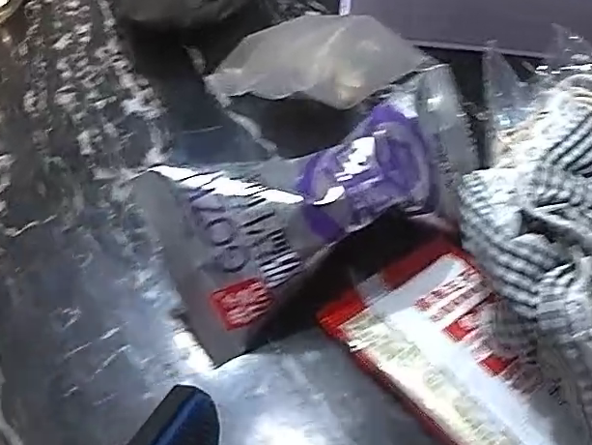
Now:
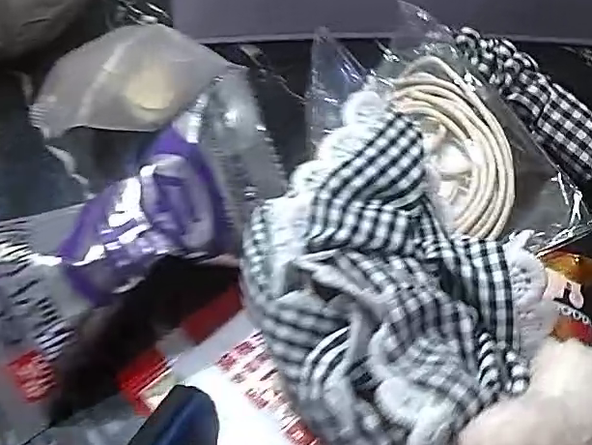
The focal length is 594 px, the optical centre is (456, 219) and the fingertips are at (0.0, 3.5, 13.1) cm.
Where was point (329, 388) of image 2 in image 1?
[570, 300]
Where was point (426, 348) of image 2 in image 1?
out of view
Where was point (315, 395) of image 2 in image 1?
[557, 306]
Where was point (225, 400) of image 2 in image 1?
[422, 335]
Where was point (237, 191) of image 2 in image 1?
[437, 163]
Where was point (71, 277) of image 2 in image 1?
[308, 213]
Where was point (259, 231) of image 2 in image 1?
[480, 191]
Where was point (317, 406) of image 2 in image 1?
[557, 316]
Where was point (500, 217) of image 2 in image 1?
out of view
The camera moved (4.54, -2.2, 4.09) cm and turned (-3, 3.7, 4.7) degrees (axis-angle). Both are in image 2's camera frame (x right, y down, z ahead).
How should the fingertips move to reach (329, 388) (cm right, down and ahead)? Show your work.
In image 1: (570, 300)
Lens distortion: small
With the camera's turn undone = (570, 300) rotated by (3, -3.7, -4.7) degrees = (535, 260)
Disparity in x = 535 − 329 = 206 px
Pixels from centre = 535 − 456 = 79 px
Depth = (focal length × move right − pixels from centre × move ahead) ÷ disparity = (594 × 4.54 − 79 × 4.09) ÷ 206 = (2696.76 − 323.11) ÷ 206 = 2373.65 ÷ 206 = 11.5 cm
Right of the camera ≈ -2.6 cm
Down from the camera ≈ 3.4 cm
From the fingertips = (right, down, depth) − fingertips = (-2.6, 3.4, 11.5) − (0.0, 3.5, 13.1) = (-2.6, -0.1, -1.6) cm
Between the fingers? maybe
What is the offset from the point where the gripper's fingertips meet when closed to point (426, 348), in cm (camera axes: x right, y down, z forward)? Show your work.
In image 1: out of view, so can't triangulate
Depth ≈ 11.7 cm
Right of the camera = (x − centre x) × depth ÷ focal length = (426 − 456) × 11.7 ÷ 594 = -0.6 cm
Down from the camera = (y − centre y) × depth ÷ focal length = (348 − 219) × 11.7 ÷ 594 = 2.5 cm
From the fingertips = (right, down, depth) − fingertips = (-0.6, 2.5, 11.7) − (0.0, 3.5, 13.1) = (-0.6, -1.0, -1.4) cm
Between the fingers? maybe
